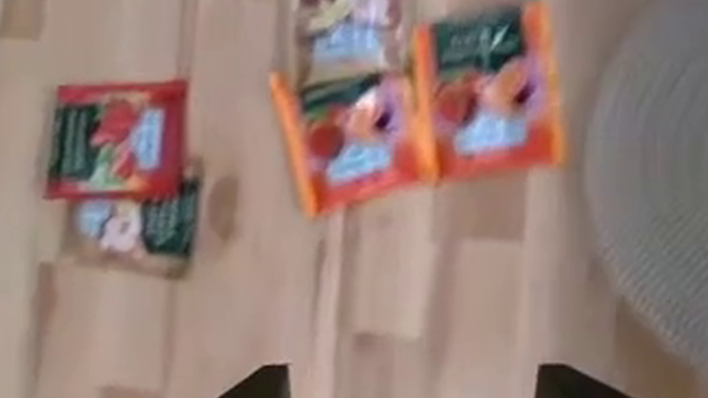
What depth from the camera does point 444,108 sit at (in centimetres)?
34.2

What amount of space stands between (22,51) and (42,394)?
19.4 centimetres

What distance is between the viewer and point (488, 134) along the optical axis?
336mm

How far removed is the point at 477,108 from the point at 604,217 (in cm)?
7.7

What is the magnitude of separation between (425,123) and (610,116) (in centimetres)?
8.4

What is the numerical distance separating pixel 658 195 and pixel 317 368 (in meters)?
0.179

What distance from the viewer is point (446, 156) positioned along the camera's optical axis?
0.340 metres

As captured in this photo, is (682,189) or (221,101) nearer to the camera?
(682,189)

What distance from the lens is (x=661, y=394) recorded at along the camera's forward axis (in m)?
0.309

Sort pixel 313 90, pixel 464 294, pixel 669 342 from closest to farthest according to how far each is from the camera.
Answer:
pixel 669 342
pixel 464 294
pixel 313 90

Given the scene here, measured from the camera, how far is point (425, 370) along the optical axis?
0.336 metres

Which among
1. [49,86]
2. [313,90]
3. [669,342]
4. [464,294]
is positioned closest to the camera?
[669,342]

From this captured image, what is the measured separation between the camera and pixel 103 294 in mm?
383

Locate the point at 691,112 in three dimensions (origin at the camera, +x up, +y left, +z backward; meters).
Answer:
(0.037, -0.148, -0.312)

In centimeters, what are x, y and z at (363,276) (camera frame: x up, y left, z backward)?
(-3.9, -0.5, -34.8)

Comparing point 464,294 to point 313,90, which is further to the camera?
point 313,90

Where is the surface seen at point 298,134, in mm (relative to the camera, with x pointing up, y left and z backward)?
(32, 28, -360)

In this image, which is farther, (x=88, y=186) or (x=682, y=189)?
(x=88, y=186)

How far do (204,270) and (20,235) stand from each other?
115 mm

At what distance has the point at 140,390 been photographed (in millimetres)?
372

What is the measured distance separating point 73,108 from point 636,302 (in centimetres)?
30.5

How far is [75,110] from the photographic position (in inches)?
15.37

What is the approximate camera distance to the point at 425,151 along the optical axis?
34.3 centimetres
